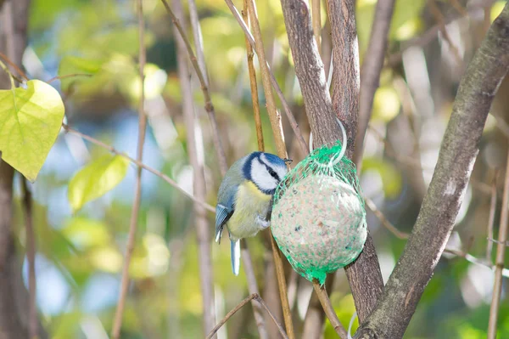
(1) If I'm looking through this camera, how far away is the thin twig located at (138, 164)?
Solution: 69.6 cm.
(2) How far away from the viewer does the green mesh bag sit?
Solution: 58.5 cm.
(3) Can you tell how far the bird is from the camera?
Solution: 79.2 cm.
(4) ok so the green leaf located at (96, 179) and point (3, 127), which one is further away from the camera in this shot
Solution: The green leaf located at (96, 179).
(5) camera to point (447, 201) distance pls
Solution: 54.0 cm.
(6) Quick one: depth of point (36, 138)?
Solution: 55.6 cm.
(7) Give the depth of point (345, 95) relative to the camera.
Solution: 59.5 cm.
